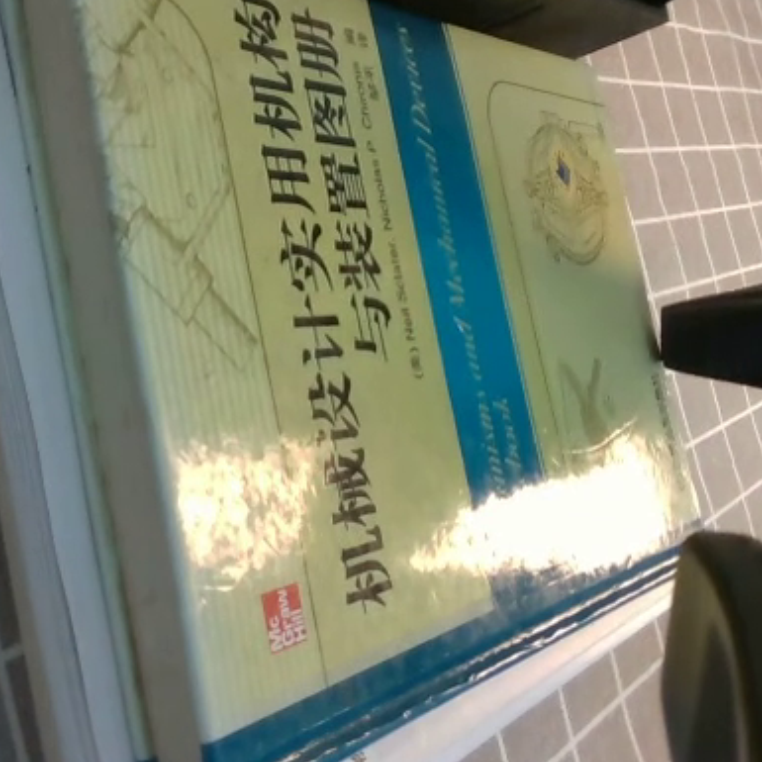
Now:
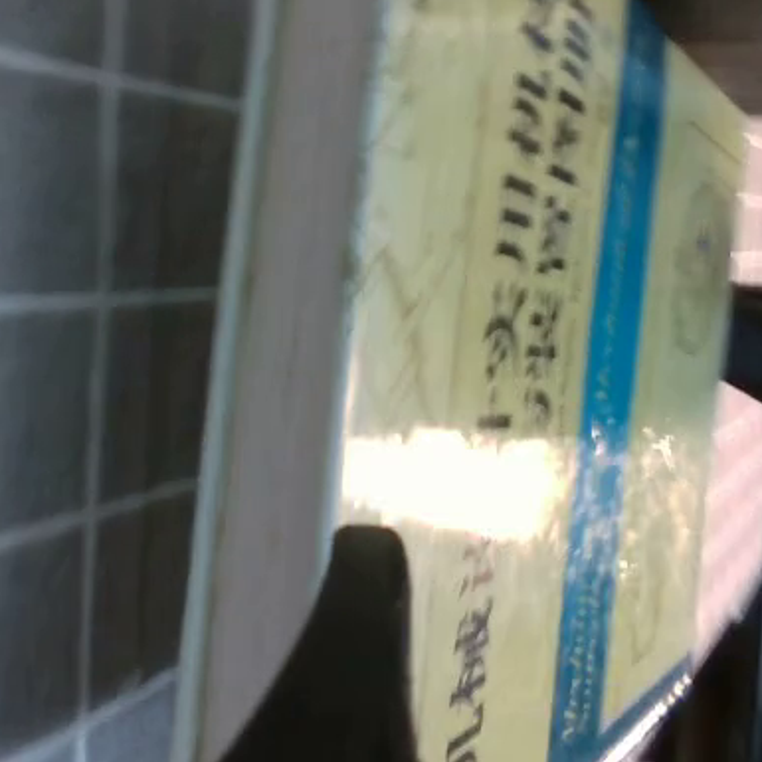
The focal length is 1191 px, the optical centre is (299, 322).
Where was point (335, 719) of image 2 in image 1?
on the gripper
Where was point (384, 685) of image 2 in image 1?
on the gripper
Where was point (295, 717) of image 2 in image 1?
on the gripper
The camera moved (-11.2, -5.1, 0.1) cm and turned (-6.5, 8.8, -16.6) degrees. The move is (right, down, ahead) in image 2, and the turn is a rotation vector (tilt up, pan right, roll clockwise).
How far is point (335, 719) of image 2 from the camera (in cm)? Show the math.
Match in image 1: it moves with the camera, so can't triangulate
Estimated depth ≈ 7.8 cm
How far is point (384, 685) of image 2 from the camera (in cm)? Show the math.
Match in image 1: it moves with the camera, so can't triangulate
Estimated depth ≈ 8.3 cm
